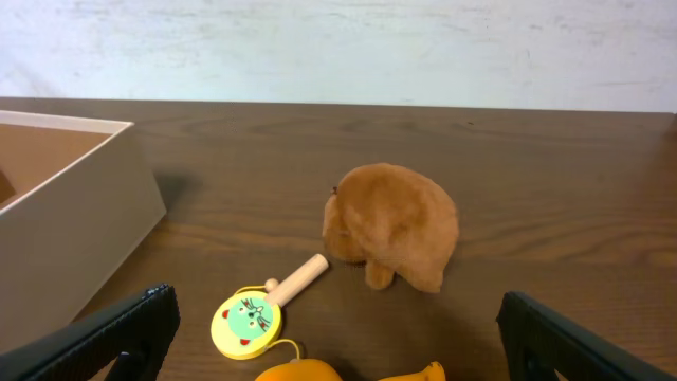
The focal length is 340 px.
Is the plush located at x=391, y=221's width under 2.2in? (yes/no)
No
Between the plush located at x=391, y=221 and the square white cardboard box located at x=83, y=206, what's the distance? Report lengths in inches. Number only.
8.9
